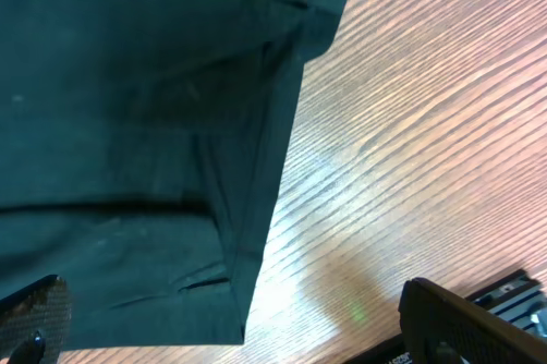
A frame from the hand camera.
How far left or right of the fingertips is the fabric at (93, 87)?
It's 0.082m left.
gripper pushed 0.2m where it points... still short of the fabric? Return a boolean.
False
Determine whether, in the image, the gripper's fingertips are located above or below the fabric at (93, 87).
In the image, the gripper's fingertips are below the fabric at (93, 87).
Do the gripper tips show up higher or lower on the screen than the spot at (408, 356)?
The gripper tips are higher in the image.
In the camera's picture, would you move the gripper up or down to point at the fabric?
That's a move up.
